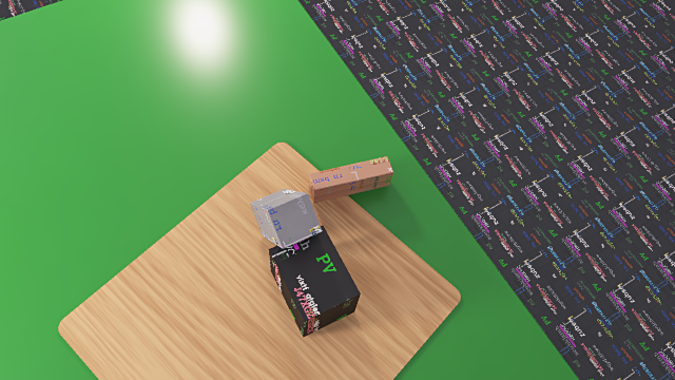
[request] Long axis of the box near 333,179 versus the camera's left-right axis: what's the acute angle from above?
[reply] approx. 17 degrees
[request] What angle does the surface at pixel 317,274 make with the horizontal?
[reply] approx. 0 degrees
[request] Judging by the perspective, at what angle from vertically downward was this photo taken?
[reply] approx. 28 degrees
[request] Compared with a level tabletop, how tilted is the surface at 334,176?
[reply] approx. 0 degrees
